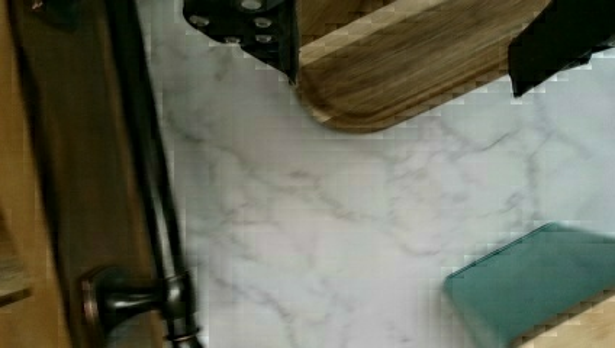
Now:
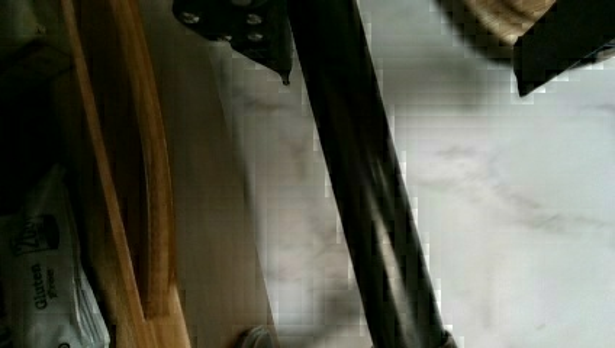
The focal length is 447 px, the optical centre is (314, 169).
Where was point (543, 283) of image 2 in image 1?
[340, 248]
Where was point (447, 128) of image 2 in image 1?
[295, 159]
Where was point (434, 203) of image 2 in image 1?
[285, 201]
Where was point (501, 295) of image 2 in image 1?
[317, 253]
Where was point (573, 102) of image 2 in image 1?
[364, 149]
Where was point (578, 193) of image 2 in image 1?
[363, 200]
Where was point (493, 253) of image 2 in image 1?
[315, 230]
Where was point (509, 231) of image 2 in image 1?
[324, 219]
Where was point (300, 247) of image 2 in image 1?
[211, 221]
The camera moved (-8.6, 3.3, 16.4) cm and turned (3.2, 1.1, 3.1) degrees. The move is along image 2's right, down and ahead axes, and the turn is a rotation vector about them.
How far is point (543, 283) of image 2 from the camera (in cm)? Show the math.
Match in image 1: (340, 248)
Lens distortion: small
With the camera's turn undone = (340, 248) rotated by (-3.2, -1.1, -3.1) degrees = (337, 273)
Parallax in x = 337 − 543 = -206 px
Pixels from centre = 337 − 314 = 23 px
Depth = (focal length × move right − pixels from centre × move ahead) / parallax = (447 × (-8.6) − 23 × 16.4) / (-206) = (-3844.2 − 377.2) / (-206) = -4221.4 / (-206) = 20.5 cm
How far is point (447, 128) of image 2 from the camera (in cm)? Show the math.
Match in image 1: (295, 159)
Lens distortion: small
With the camera's turn undone = (295, 159) rotated by (-3.2, -1.1, -3.1) degrees = (287, 185)
Parallax in x = 287 − 447 = -160 px
Pixels from centre = 287 − 314 = -27 px
Depth = (focal length × move right − pixels from centre × move ahead) / parallax = (447 × (-8.6) − (-27) × 16.4) / (-160) = (-3844.2 − (-442.8)) / (-160) = -3401.4 / (-160) = 21.3 cm
